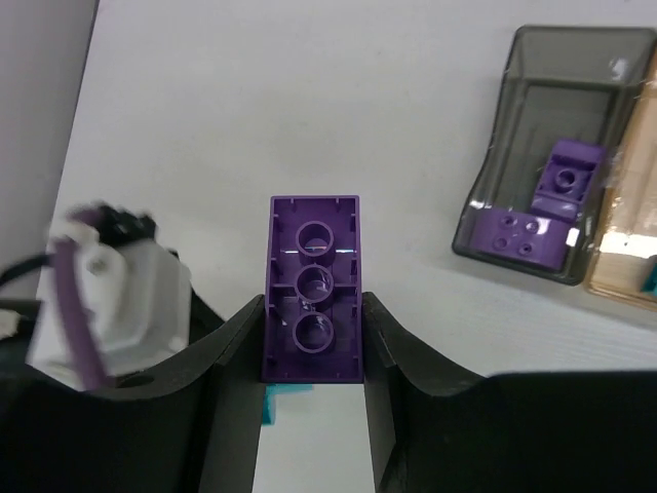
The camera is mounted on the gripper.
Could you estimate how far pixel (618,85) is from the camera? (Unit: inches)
Around 11.3 inches
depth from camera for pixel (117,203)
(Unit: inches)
Around 20.7 inches
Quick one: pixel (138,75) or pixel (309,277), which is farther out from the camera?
Pixel (138,75)
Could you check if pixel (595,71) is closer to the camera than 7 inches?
No
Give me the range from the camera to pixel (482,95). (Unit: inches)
Around 13.2 inches
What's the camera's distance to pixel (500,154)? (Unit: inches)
Around 12.5 inches
